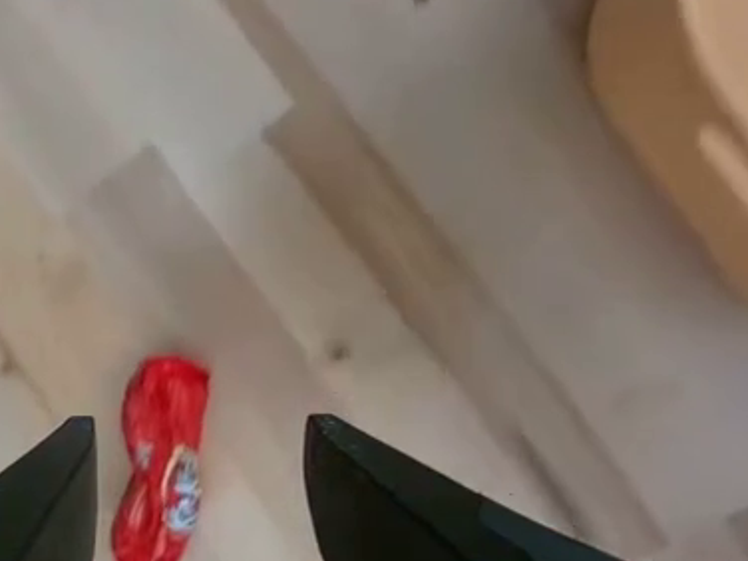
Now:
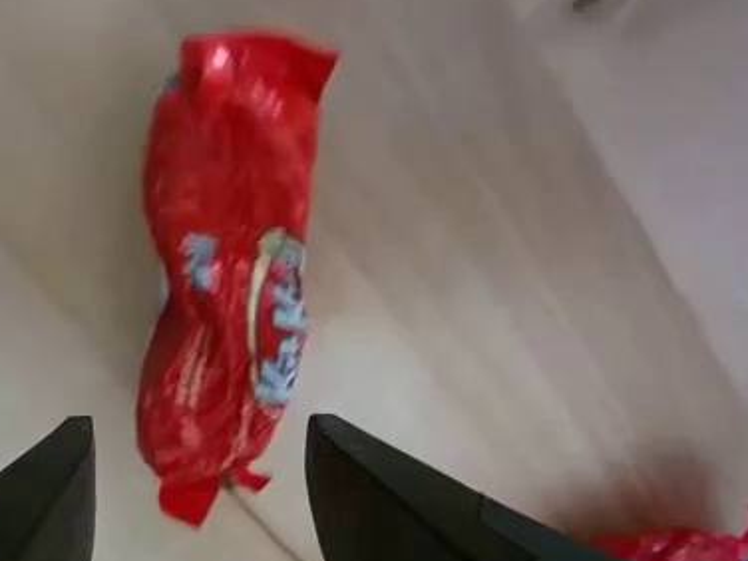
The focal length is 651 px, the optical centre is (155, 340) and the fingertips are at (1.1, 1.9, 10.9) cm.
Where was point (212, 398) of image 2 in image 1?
[145, 524]
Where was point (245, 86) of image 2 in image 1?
[165, 381]
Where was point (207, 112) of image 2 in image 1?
[149, 390]
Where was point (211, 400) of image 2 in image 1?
[145, 525]
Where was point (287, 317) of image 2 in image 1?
[184, 487]
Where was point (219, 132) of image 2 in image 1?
[155, 399]
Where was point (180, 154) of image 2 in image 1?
[137, 406]
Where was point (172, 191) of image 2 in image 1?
[134, 422]
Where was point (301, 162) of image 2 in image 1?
[194, 416]
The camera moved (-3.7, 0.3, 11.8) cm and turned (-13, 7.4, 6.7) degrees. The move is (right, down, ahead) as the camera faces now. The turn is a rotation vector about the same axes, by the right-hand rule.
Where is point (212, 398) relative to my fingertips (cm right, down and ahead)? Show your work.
Same point in image 1: (145, 524)
Lens distortion: small
With the camera's turn undone = (145, 524) rotated by (13, -7.4, -6.7) degrees = (75, 377)
Shift in x = 75 - 212 = -137 px
Pixels from centre = 75 - 155 = -80 px
Depth = (focal length × move right - pixels from centre × move ahead) / shift = (651 × (-3.7) - (-80) × 11.8) / (-137) = (-2408.7 - (-944)) / (-137) = -1464.7 / (-137) = 10.7 cm
Right of the camera = (x - centre x) × depth / focal length = (212 - 155) × 10.7 / 651 = 0.9 cm
Down from the camera = (y - centre y) × depth / focal length = (398 - 340) × 10.7 / 651 = 1.0 cm
From the fingertips = (right, down, depth) - fingertips = (0.9, 1.0, 10.7) - (1.1, 1.9, 10.9) = (-0.2, -0.9, -0.2) cm
Would the fingertips close on that exact spot? yes
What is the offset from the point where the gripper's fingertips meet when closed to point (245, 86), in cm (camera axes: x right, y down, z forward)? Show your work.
Same point in image 1: (165, 381)
Lens distortion: small
With the camera's turn undone = (165, 381) rotated by (13, -7.4, -6.7) degrees = (76, 236)
Shift in x = 76 - 245 = -169 px
Pixels from centre = 76 - 155 = -79 px
Depth = (focal length × move right - pixels from centre × move ahead) / shift = (651 × (-3.7) - (-79) × 11.8) / (-169) = (-2408.7 - (-932.2)) / (-169) = -1476.5 / (-169) = 8.7 cm
Right of the camera = (x - centre x) × depth / focal length = (245 - 155) × 8.7 / 651 = 1.2 cm
Down from the camera = (y - centre y) × depth / focal length = (86 - 340) × 8.7 / 651 = -3.4 cm
From the fingertips = (right, down, depth) - fingertips = (1.2, -3.4, 8.7) - (1.1, 1.9, 10.9) = (0.1, -5.3, -2.2) cm
Would the fingertips close on that exact spot? no
